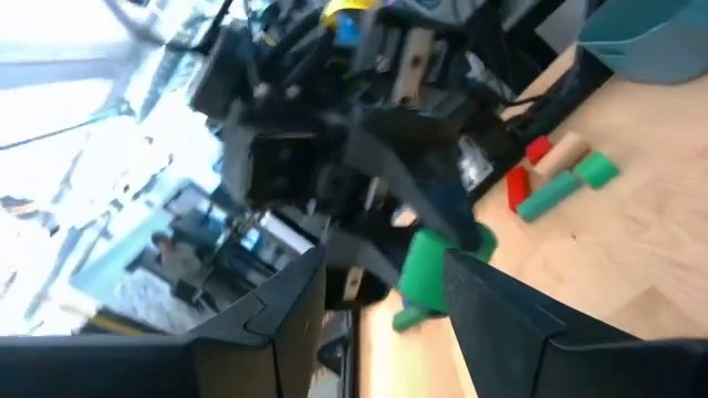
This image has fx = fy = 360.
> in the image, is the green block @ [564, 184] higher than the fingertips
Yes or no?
Yes
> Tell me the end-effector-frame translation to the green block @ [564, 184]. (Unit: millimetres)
223 mm to the right, 62 mm down and 289 mm forward
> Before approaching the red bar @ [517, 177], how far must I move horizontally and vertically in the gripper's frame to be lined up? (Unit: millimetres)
204 mm to the right and 77 mm down
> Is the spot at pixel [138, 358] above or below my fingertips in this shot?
Below
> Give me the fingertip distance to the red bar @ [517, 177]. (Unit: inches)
16.8 in
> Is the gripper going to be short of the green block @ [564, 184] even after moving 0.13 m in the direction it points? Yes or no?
Yes
